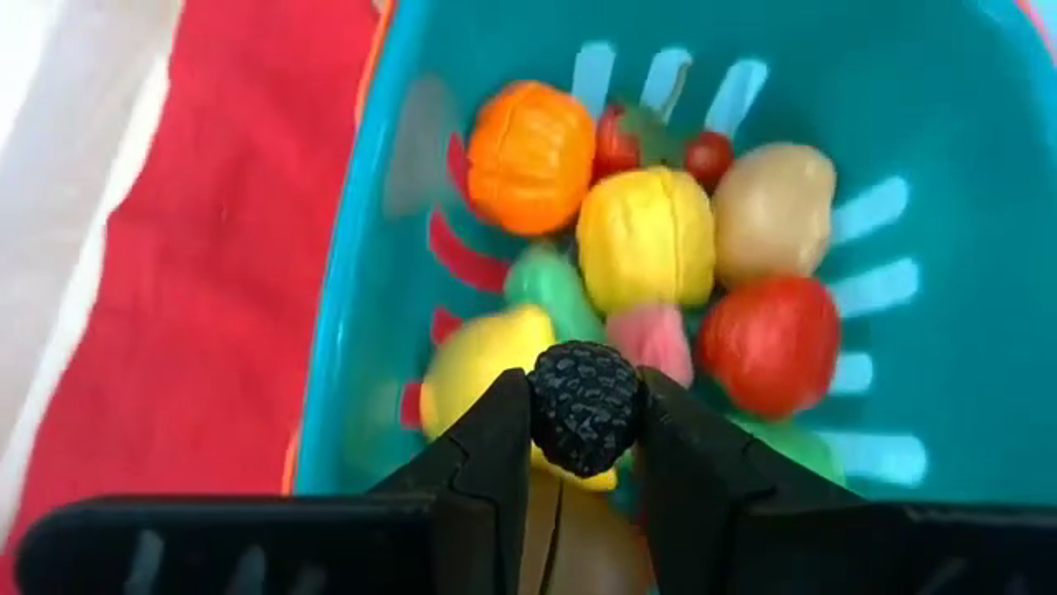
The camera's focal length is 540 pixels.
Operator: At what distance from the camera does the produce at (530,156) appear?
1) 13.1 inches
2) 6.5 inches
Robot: 2
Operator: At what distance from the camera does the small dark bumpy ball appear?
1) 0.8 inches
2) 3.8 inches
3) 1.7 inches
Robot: 2
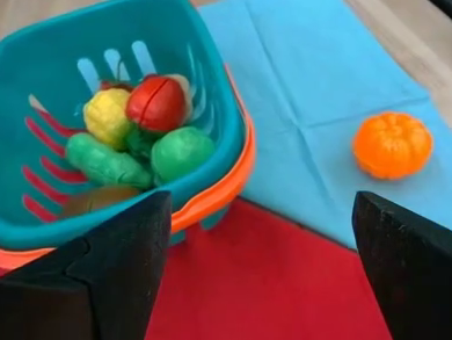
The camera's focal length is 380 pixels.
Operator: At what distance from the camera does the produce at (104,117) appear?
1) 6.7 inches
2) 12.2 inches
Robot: 2
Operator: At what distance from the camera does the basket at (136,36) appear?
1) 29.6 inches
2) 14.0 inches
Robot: 2
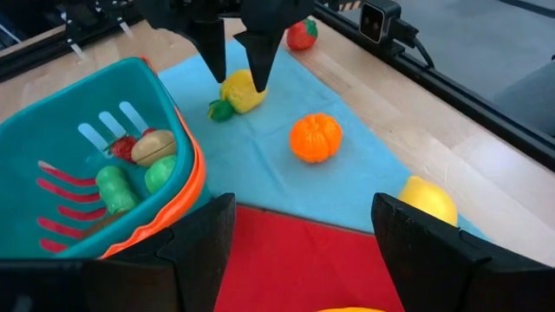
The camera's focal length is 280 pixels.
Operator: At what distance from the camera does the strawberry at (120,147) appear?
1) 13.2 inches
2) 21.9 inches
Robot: 1
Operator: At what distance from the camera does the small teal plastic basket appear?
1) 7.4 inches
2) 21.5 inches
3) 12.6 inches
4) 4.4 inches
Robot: 3
